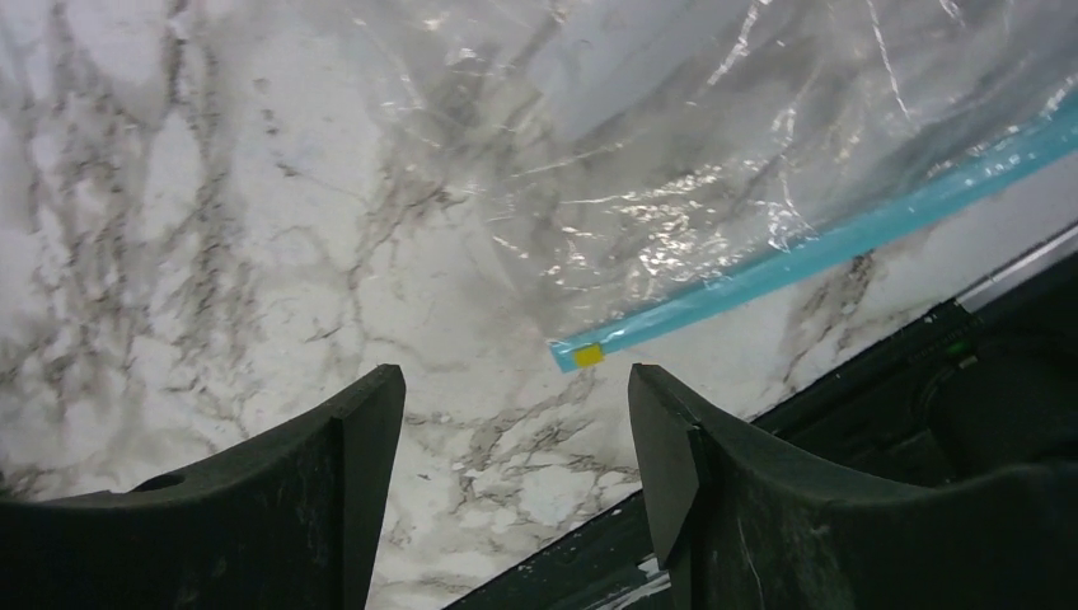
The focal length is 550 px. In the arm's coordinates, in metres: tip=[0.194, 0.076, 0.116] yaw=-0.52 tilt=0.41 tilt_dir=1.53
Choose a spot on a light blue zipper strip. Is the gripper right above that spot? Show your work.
Light blue zipper strip: pixel (1045, 140)
Where the gripper would land: (571, 231)
Gap right in the image ~ 0.169 m
Gap up in the image ~ 0.046 m
Image right, in the arm's axes = (cos(yaw), sin(yaw)) = (cos(-0.52), sin(-0.52)) = (0.868, -0.497)
Image up, in the arm's axes = (-sin(yaw), cos(yaw)) = (0.497, 0.868)
Move = gap right * image right + gap up * image up = 0.169 * (0.868, -0.497) + 0.046 * (0.497, 0.868) = (0.170, -0.044) m
Goal = tip + move = (0.194, 0.076) + (0.170, -0.044) = (0.364, 0.032) m
Length of the move = sqrt(0.170**2 + (-0.044)**2) = 0.176 m
Lined up (within 0.02 m)? 0.176 >= 0.02, so no
